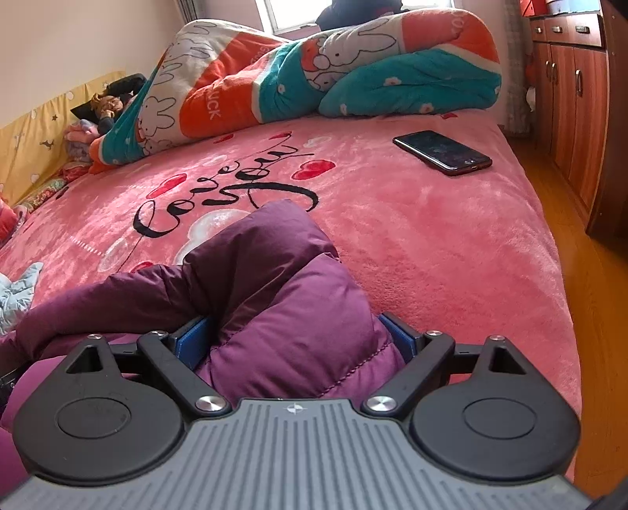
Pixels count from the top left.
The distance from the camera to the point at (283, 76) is fifty-three centimetres.
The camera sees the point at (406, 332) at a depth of eleven centimetres.
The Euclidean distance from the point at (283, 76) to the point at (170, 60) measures forty-three centimetres.
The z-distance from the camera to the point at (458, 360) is nine centimetres.
